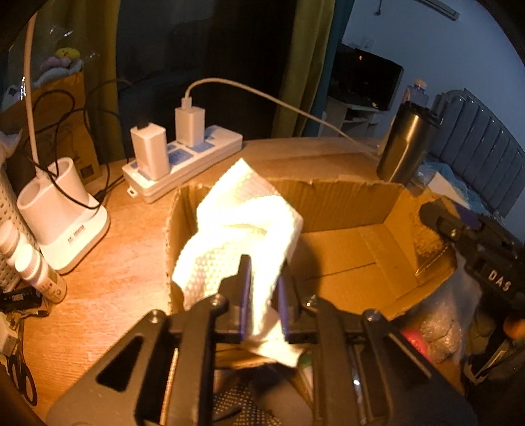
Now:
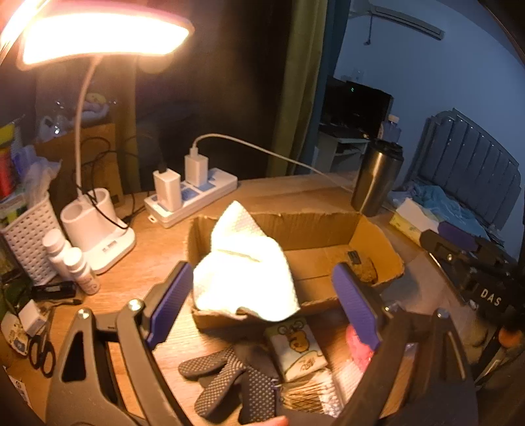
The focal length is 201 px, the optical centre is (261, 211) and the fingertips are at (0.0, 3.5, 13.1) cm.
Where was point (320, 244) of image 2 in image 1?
[354, 224]
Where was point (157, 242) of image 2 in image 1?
[137, 223]
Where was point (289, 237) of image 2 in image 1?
[319, 212]
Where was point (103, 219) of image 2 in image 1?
[65, 198]
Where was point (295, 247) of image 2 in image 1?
[324, 228]
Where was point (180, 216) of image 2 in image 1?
[167, 186]
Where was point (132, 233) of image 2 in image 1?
[105, 214]
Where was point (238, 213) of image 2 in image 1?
[241, 176]
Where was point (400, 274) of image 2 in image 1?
[454, 267]
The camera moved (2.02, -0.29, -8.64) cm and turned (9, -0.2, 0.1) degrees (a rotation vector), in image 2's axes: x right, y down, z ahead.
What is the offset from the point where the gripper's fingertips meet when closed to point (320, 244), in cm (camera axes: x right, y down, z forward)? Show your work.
Same point in image 1: (354, 224)
Lens distortion: too large to triangulate
Estimated depth ~ 30.9 cm
Right of the camera ~ 9.5 cm
Down from the camera ~ 5.4 cm
Offset = (right, down, depth) - fingertips = (9.5, 5.4, 30.9) - (0.0, 3.5, 13.1) = (9.5, 1.9, 17.8) cm
Between the fingers? no
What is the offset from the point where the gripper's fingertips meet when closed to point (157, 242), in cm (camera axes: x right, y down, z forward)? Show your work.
Same point in image 1: (137, 223)
Lens distortion: too large to triangulate
Estimated depth ~ 27.7 cm
Right of the camera ~ -15.9 cm
Down from the camera ~ 4.7 cm
Offset = (right, down, depth) - fingertips = (-15.9, 4.7, 27.7) - (0.0, 3.5, 13.1) = (-15.9, 1.2, 14.6) cm
Between the fingers? no
